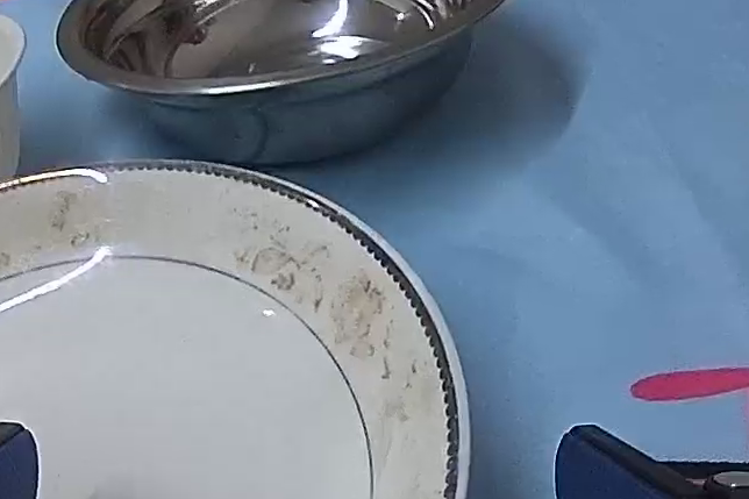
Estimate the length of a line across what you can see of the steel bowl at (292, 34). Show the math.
Physical size: about 11.8 cm
Edge pixels: (72, 68), (501, 4)
Apparent size = sqrt((501 - 72)^2 + (68 - 4)^2) = 434 px
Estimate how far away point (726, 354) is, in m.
0.169
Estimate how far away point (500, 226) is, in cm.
21.5
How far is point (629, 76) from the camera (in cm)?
26.1
